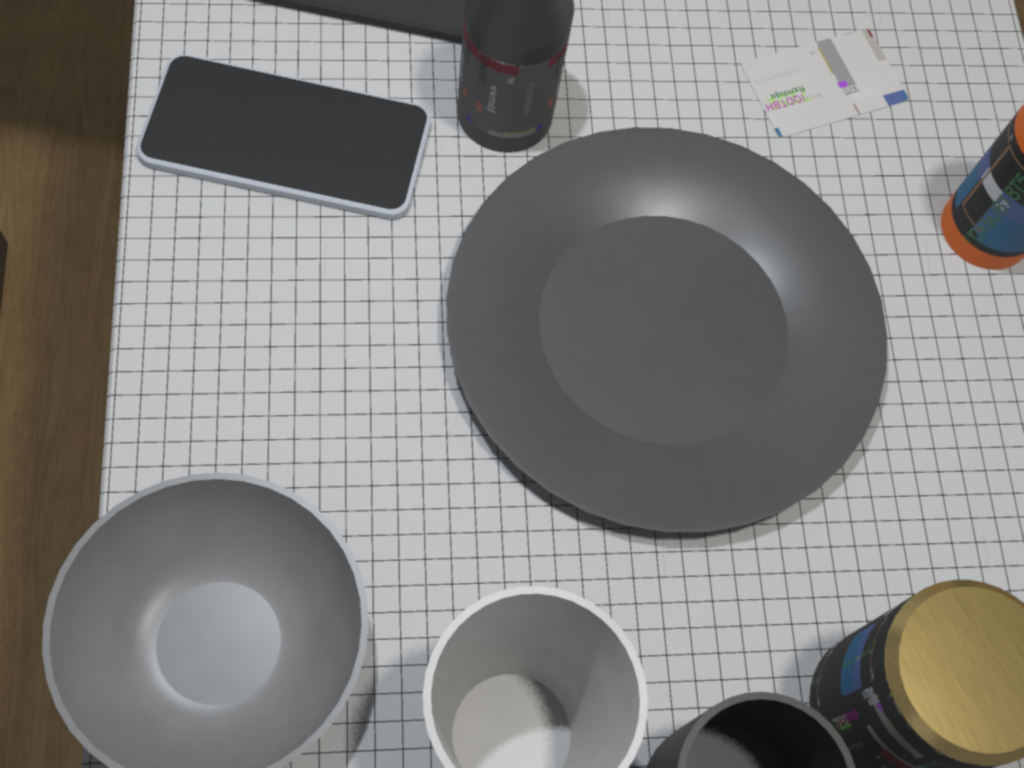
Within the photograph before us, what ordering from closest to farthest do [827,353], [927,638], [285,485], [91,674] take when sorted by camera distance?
[927,638] → [91,674] → [285,485] → [827,353]

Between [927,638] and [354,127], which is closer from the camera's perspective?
[927,638]

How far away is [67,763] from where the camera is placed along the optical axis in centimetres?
124.4

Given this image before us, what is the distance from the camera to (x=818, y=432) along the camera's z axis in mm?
652

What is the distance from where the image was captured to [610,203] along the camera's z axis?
698 millimetres

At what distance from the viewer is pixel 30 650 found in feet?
4.204

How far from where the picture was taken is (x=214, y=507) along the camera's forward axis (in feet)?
1.955

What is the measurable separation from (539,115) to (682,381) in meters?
0.162

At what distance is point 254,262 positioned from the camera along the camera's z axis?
2.212ft

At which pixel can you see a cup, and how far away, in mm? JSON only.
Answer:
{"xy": [535, 685], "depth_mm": 599}

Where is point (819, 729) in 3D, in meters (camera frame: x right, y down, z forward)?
(0.127, 0.143, 0.532)

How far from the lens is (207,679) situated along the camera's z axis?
587 millimetres

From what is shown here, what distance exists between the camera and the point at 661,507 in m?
0.628

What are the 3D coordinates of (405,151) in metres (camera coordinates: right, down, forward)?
(-0.058, -0.126, 0.699)

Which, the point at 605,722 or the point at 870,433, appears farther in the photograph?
the point at 870,433

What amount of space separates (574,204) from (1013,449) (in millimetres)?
264

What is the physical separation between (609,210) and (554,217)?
32 mm

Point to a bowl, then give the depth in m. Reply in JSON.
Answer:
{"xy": [205, 627], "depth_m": 0.596}

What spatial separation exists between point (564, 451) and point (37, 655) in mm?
848
